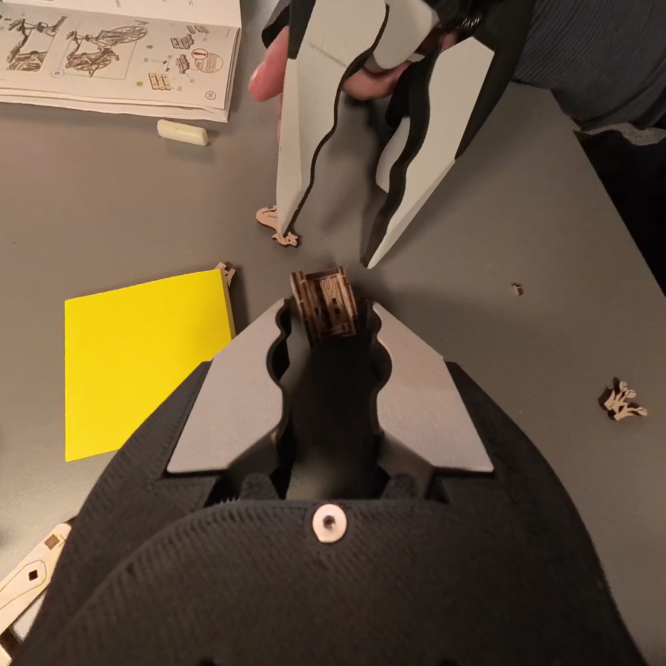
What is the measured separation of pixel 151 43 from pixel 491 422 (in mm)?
293

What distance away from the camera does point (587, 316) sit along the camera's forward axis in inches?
6.47

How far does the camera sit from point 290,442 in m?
0.120

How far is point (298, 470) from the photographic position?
133 mm

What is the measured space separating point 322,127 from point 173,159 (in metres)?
0.113

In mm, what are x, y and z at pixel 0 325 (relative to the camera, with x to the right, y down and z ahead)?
(-167, -4, 140)

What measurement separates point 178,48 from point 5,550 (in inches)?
11.49

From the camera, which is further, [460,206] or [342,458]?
[460,206]

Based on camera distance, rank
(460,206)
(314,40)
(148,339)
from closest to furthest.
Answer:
1. (314,40)
2. (148,339)
3. (460,206)

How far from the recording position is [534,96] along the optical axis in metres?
0.210

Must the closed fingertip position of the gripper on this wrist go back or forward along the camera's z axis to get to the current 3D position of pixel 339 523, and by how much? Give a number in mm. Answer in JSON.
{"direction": "back", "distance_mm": 100}

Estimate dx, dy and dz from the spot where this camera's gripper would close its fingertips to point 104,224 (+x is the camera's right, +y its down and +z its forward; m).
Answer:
(-0.130, -0.047, 0.007)

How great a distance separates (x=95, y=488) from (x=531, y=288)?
0.686ft

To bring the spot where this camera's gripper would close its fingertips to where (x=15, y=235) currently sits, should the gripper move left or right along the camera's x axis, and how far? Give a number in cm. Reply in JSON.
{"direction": "left", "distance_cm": 17.5}

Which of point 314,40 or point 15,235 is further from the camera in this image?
point 15,235

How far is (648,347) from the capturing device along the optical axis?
162 mm

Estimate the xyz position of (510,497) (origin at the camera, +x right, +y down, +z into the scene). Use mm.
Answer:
(37, 34, 58)

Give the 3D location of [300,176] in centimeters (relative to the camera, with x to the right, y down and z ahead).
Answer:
(-1.4, -6.8, 12.1)

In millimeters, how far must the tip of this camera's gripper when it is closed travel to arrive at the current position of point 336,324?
20

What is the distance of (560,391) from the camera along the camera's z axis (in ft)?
0.497

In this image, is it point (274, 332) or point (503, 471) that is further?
point (274, 332)

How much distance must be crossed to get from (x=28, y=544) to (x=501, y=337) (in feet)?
0.798

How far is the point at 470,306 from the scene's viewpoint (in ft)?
0.530

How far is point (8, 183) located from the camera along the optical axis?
161mm

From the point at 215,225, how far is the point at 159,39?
146 mm

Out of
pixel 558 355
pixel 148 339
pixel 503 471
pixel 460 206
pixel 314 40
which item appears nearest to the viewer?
pixel 503 471

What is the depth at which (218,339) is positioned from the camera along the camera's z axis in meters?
0.139
